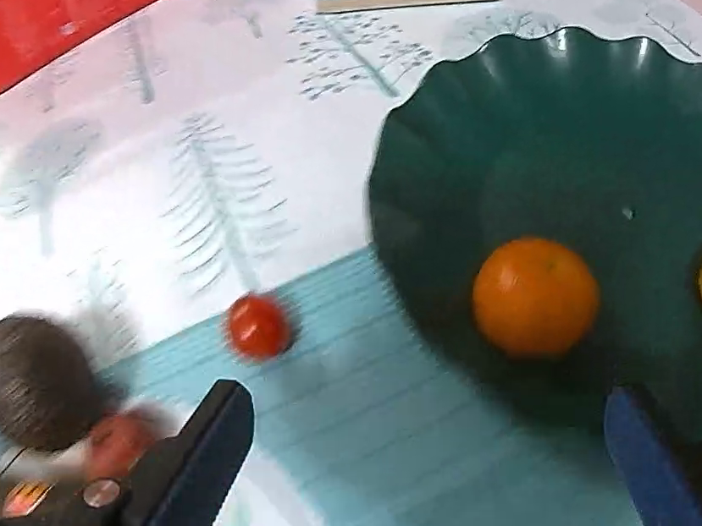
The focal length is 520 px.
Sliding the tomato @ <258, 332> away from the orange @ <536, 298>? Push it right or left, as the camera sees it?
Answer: left
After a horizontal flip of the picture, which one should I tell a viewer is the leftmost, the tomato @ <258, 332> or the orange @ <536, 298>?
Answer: the orange
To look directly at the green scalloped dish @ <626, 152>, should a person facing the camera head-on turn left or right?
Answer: left
